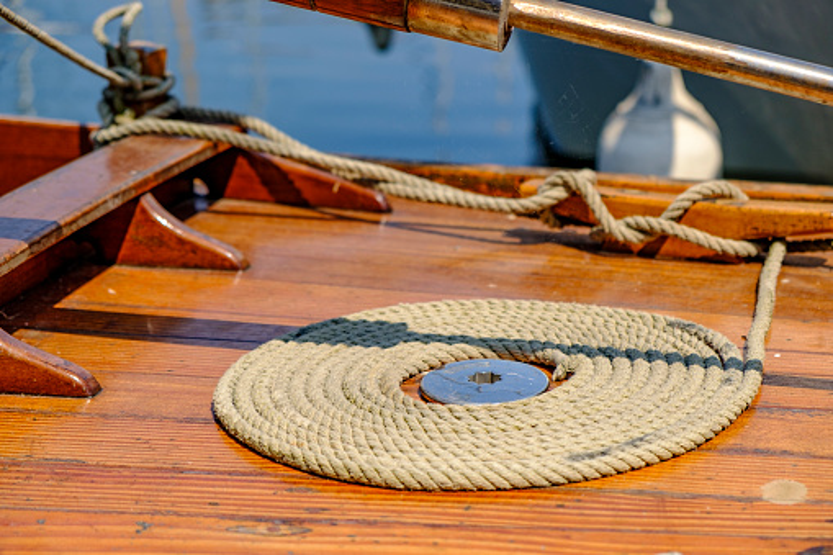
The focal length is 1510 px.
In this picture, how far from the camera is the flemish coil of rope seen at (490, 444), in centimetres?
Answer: That's 119.6 centimetres.
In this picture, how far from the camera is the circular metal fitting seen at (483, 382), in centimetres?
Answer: That's 130.3 centimetres.
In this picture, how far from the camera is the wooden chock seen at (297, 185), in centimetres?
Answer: That's 188.1 centimetres.
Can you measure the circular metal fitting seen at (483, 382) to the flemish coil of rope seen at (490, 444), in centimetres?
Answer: About 11.5 centimetres.
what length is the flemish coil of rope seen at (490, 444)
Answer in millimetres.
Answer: About 456 millimetres, I think.
